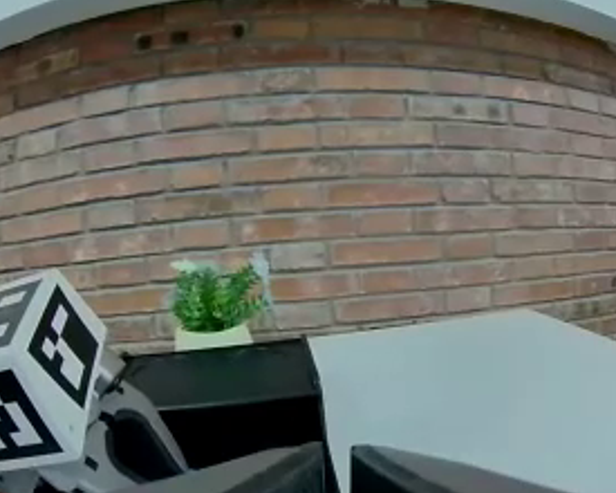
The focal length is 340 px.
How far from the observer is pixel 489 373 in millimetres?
436

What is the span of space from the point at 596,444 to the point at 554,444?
4.7 cm

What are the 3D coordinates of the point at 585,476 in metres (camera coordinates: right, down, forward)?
(0.247, 0.203, 0.205)

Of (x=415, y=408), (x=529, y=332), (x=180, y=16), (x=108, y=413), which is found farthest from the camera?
(x=180, y=16)

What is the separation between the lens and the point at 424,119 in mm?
672

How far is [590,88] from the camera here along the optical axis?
679 millimetres

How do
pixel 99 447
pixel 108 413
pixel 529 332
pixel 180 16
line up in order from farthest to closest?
pixel 180 16, pixel 529 332, pixel 108 413, pixel 99 447

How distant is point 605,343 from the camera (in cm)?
44.8

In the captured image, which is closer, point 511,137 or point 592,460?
point 592,460

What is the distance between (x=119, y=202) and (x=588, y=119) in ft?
3.688

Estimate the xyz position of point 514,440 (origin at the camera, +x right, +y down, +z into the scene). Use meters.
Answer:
(0.214, 0.201, 0.282)

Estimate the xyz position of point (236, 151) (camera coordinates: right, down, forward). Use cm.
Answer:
(-14.3, -18.9, 66.3)

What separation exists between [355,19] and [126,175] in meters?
0.577

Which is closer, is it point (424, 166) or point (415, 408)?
point (415, 408)

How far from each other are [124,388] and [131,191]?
518 millimetres

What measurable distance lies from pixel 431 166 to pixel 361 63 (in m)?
0.261

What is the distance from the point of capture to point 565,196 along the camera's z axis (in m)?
0.693

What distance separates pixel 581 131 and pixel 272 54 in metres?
0.763

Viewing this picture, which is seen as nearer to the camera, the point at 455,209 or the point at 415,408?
the point at 415,408

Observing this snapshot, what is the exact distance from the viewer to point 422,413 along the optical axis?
0.365 m

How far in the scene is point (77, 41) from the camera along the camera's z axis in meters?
0.632

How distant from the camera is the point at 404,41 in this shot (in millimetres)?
660

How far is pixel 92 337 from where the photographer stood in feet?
0.620
